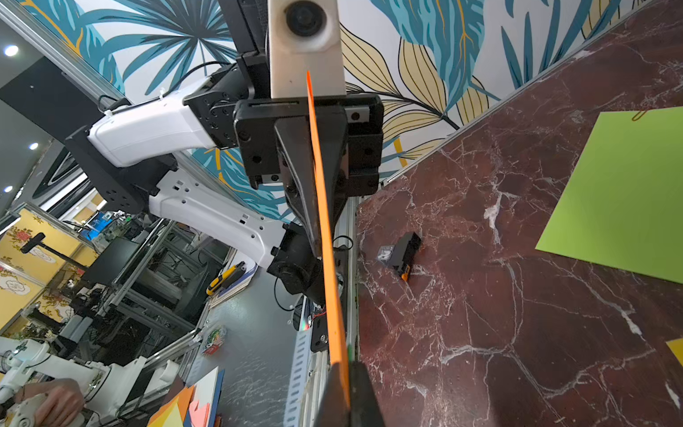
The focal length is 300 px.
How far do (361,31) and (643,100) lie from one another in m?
0.450

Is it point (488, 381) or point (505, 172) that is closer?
point (488, 381)

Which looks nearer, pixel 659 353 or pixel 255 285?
pixel 659 353

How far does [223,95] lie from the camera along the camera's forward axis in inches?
11.04

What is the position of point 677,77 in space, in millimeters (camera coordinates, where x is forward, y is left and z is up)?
(361, -418, 157)

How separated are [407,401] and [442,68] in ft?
1.863

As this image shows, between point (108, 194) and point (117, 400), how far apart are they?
73.5 cm

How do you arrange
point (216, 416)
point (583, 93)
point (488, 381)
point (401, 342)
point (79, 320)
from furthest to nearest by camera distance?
point (79, 320) → point (216, 416) → point (583, 93) → point (401, 342) → point (488, 381)

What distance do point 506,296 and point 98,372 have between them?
1.065 meters

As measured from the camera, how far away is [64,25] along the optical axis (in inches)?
23.57

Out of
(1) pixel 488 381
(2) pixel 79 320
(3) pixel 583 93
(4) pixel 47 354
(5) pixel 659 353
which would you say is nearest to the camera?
(5) pixel 659 353

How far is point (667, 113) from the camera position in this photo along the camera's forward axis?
13.51 inches

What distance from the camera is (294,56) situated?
0.170 metres

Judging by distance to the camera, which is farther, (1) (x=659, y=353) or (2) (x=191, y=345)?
(2) (x=191, y=345)

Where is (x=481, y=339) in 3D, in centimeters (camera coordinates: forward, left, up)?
(34.1, -16.0, -13.3)

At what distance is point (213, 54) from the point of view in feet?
2.036

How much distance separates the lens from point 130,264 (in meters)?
2.029

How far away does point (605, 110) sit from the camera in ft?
1.327

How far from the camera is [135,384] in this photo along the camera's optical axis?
901mm

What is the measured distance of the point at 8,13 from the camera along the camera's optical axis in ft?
1.895

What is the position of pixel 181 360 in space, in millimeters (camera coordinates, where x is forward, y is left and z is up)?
(812, 425, -363)

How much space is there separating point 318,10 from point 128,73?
703mm

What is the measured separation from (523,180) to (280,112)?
0.387 metres
